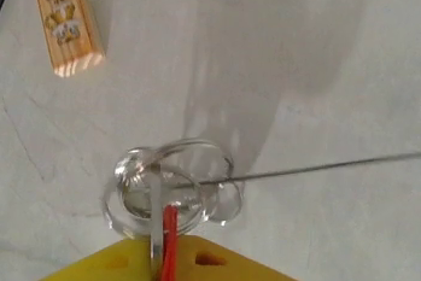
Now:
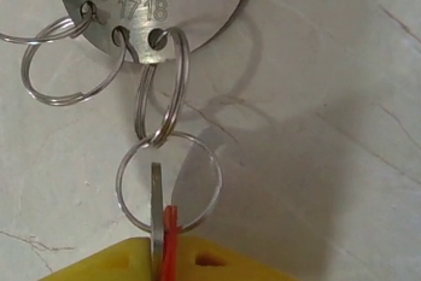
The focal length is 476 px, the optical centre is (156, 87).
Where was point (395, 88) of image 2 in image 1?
out of view
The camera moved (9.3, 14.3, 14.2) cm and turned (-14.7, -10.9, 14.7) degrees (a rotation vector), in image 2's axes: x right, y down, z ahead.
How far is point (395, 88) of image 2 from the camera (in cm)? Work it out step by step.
Same point in image 1: out of view, so can't triangulate
Estimated depth ≈ 7.5 cm
